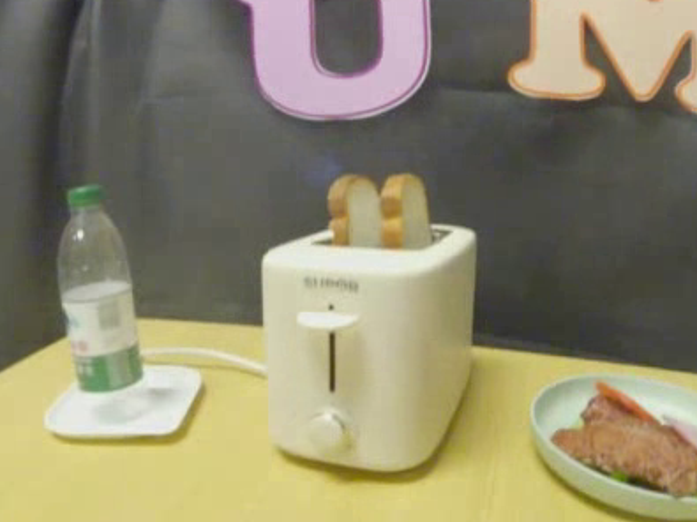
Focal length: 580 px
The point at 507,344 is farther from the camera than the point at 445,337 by 32 cm.
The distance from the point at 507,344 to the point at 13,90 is 94 cm.
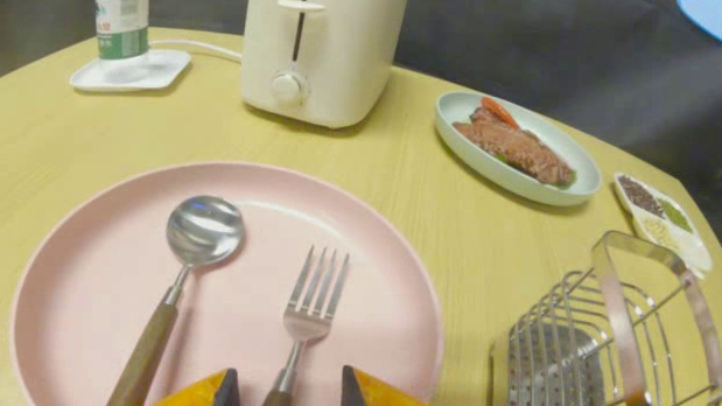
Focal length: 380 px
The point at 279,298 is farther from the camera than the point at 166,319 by 5 cm.
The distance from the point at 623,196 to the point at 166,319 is 48 cm.
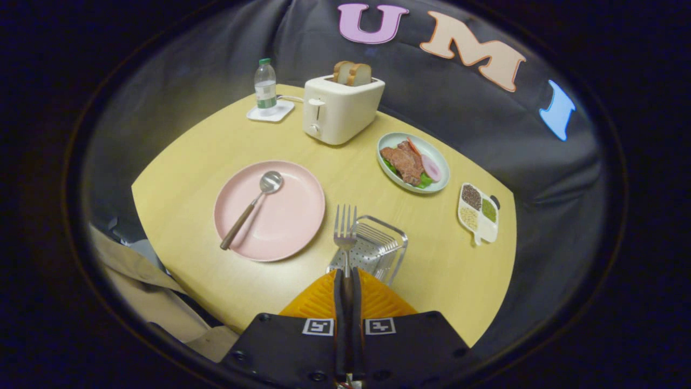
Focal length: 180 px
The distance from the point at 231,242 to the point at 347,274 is 22 cm.
